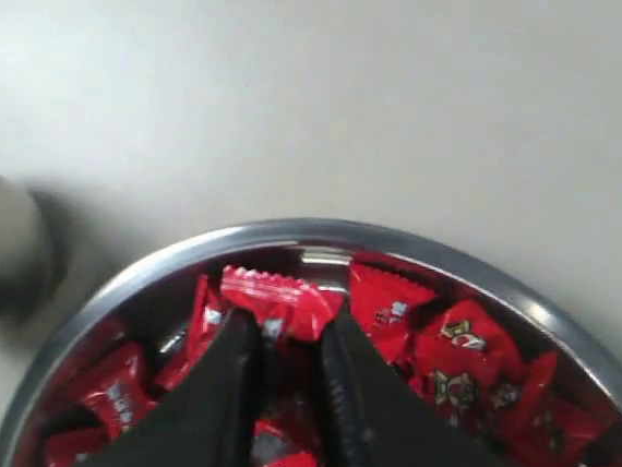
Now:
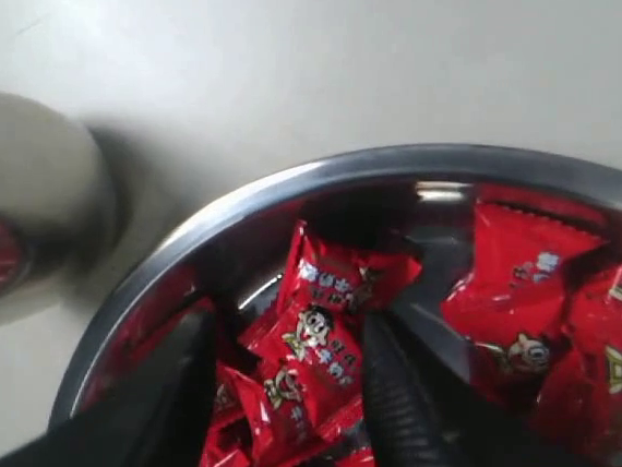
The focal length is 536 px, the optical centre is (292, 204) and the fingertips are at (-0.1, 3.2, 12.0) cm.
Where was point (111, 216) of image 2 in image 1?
[48, 270]
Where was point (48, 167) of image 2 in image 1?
out of view
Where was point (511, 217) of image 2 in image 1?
[373, 274]
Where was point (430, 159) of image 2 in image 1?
[312, 230]
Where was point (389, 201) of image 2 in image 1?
[280, 262]
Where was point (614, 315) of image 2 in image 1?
[443, 348]
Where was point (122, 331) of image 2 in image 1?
[60, 370]
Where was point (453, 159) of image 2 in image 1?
[329, 231]
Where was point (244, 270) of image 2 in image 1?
[167, 318]
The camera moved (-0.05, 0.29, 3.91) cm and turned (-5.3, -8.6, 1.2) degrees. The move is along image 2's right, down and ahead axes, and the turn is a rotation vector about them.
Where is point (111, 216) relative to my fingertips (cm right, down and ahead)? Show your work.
In image 1: (48, 270)
Lens distortion: small
With the camera's turn undone = (48, 270) rotated by (5.3, 8.6, -1.2) degrees = (142, 222)
Parallax in x = 142 - 111 = 31 px
Pixels from centre = 142 - 292 = -150 px
Depth = (focal length * move right - pixels from centre * move ahead) / parallax = (536 * (-0.05) - (-150) * 3.91) / 31 = (-26.8 - (-586.5)) / 31 = 559.7 / 31 = 18.1 cm
Right of the camera = (x - centre x) * depth / focal length = (111 - 292) * 18.1 / 536 = -6.1 cm
Down from the camera = (y - centre y) * depth / focal length = (216 - 204) * 18.1 / 536 = 0.4 cm
From the fingertips = (right, down, depth) - fingertips = (-6.1, 0.4, 18.1) - (-0.1, 3.2, 12.0) = (-6.0, -2.8, 6.1) cm
Is that point where the fingertips would close? no
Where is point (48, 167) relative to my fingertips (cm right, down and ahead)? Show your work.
In image 1: out of view, so can't triangulate
Estimated depth ≈ 15.3 cm
Right of the camera = (x - centre x) * depth / focal length = (48 - 292) * 15.3 / 536 = -7.0 cm
Down from the camera = (y - centre y) * depth / focal length = (167 - 204) * 15.3 / 536 = -1.1 cm
From the fingertips = (right, down, depth) - fingertips = (-7.0, -1.1, 15.3) - (-0.1, 3.2, 12.0) = (-6.9, -4.3, 3.3) cm
Is that point where the fingertips would close? no
